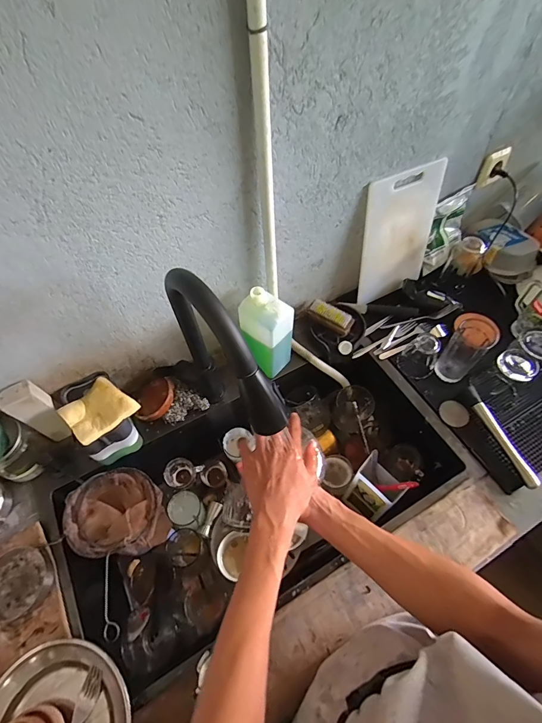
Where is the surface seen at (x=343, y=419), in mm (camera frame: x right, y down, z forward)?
(174, 138, 859)

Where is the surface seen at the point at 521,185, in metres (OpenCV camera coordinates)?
(0.680, -0.478, 0.980)

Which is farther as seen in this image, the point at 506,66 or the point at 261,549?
the point at 506,66

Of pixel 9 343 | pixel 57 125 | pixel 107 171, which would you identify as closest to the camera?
pixel 57 125

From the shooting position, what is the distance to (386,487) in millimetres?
781

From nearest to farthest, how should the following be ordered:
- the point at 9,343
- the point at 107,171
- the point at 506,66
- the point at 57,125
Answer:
the point at 57,125 → the point at 107,171 → the point at 9,343 → the point at 506,66

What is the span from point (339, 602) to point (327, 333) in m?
0.519

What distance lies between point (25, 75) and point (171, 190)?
0.187 m

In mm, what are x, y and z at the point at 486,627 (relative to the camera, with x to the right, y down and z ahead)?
(236, 291, 395)

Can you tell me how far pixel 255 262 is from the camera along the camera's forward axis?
69.3cm

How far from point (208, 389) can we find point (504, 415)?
24.20 inches

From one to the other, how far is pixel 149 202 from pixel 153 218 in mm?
25

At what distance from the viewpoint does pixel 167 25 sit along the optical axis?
36.8 cm

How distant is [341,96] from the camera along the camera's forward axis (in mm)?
525

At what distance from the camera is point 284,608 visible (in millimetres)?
569

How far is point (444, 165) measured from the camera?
74.7 centimetres

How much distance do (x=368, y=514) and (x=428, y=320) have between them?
46.4 centimetres

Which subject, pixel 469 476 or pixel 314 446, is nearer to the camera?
pixel 314 446

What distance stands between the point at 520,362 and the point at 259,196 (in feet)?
1.916

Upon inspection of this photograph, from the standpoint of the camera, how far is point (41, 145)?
0.389 meters

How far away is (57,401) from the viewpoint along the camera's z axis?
2.210ft

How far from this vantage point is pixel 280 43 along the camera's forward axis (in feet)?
1.420

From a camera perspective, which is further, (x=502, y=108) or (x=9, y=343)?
(x=502, y=108)
